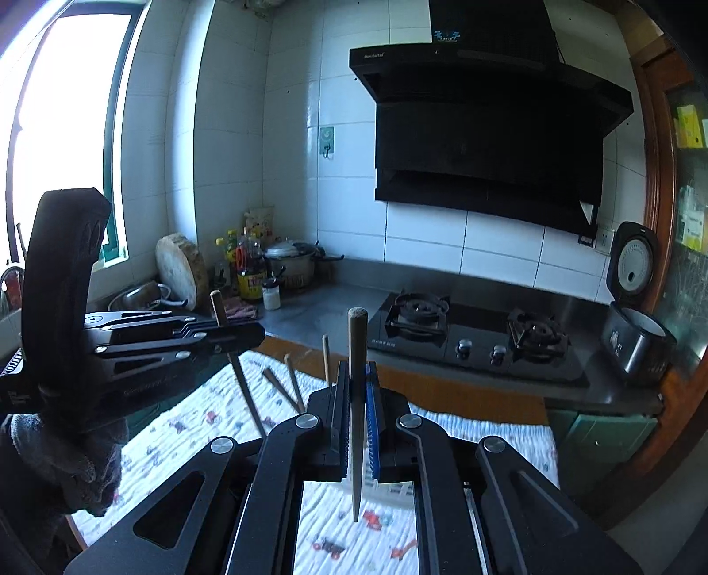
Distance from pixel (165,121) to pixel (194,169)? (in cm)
38.6 centimeters
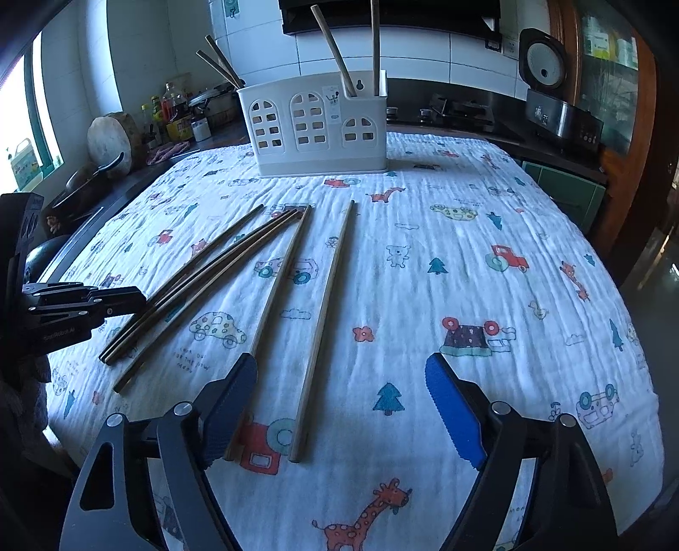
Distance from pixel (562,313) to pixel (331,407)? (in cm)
18.5 centimeters
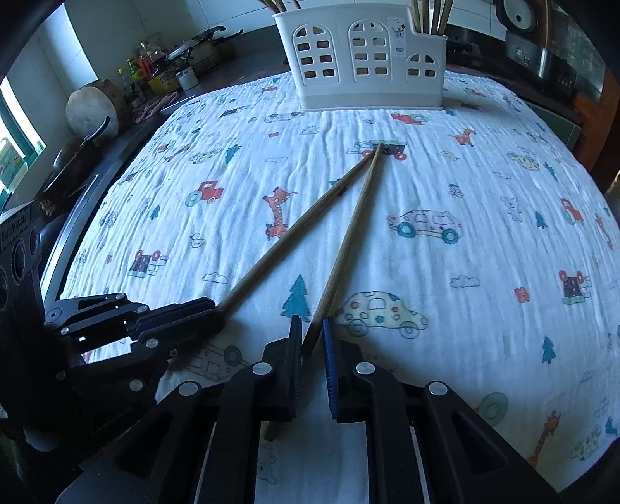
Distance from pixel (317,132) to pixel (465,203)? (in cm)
16.4 centimeters
